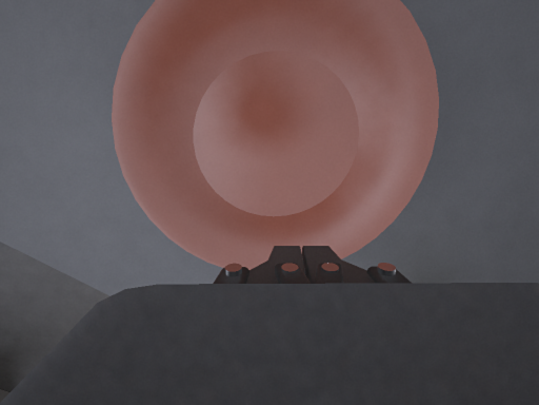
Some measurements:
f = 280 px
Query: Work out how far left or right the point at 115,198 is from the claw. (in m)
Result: Estimate: 0.115m left.
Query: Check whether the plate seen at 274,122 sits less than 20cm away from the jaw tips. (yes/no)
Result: yes
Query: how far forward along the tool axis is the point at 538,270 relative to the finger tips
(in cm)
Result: About 12.8cm, forward only.
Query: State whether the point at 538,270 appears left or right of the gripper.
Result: That's right.
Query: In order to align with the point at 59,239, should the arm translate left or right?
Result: For the point at 59,239, it's left.
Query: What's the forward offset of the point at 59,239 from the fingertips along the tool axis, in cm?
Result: About 9.5cm along the axis.
